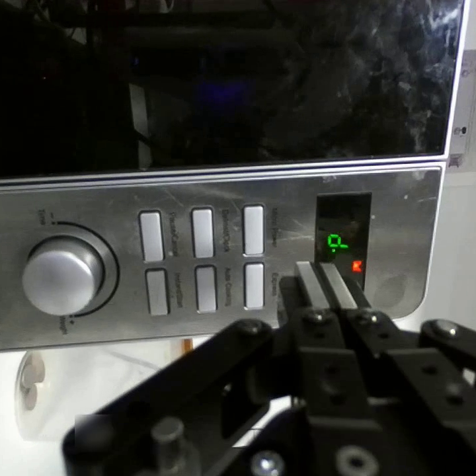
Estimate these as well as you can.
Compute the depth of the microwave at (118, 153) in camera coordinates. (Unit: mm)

195 mm

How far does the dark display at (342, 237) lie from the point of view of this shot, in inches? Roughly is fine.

9 in

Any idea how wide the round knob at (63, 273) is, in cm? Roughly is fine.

3 cm

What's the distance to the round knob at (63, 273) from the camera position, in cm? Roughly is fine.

20 cm

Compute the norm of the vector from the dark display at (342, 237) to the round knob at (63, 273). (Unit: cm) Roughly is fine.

12 cm

